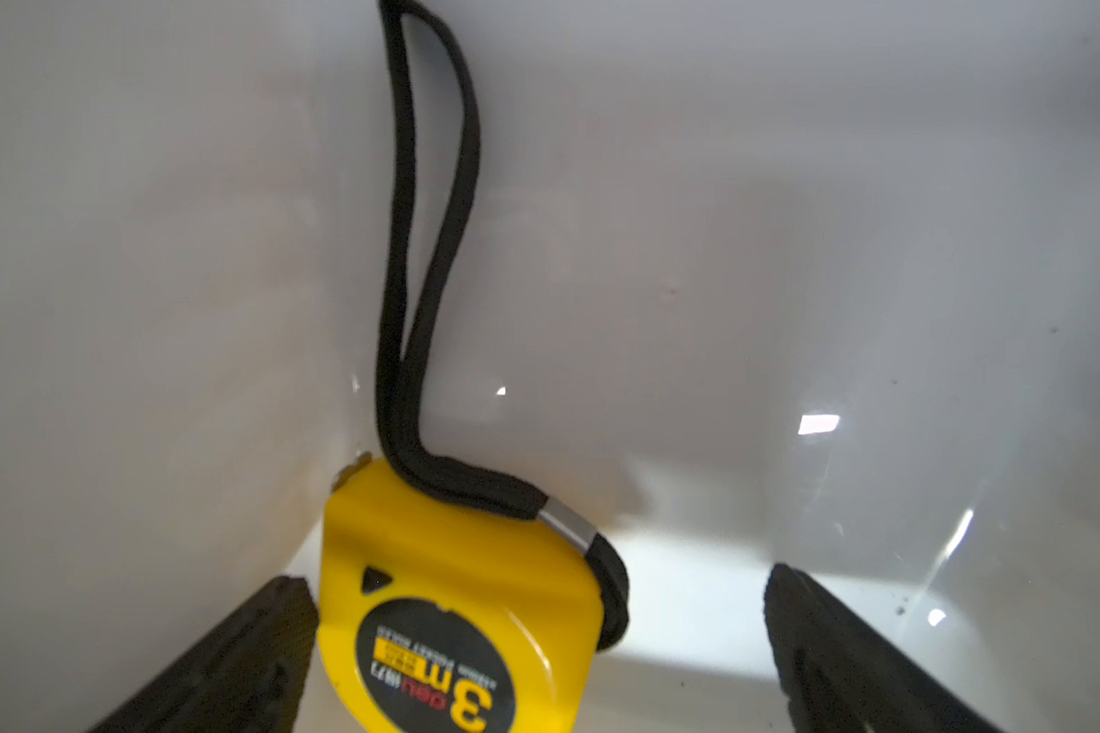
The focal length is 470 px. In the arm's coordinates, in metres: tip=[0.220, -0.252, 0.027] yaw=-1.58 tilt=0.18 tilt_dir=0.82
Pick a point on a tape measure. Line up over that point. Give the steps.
Tape measure: pixel (457, 619)
Going straight down, the gripper lands at: (540, 598)
Offset right in the picture ≈ -0.015 m
Offset up in the picture ≈ 0.002 m
Picture right, in the arm's axes = (cos(yaw), sin(yaw)) = (cos(-1.58), sin(-1.58)) = (-0.009, -1.000)
Picture up, in the arm's axes = (-sin(yaw), cos(yaw)) = (1.000, -0.009)
Move = offset right × picture right + offset up × picture up = -0.015 × (-0.009, -1.000) + 0.002 × (1.000, -0.009) = (0.002, 0.015) m
Target = tip + move = (0.220, -0.252) + (0.002, 0.015) = (0.222, -0.237) m
Length of the move = √(0.002² + 0.015²) = 0.015 m
Lined up already (within 0.02 m)? 0.015 < 0.02, so yes
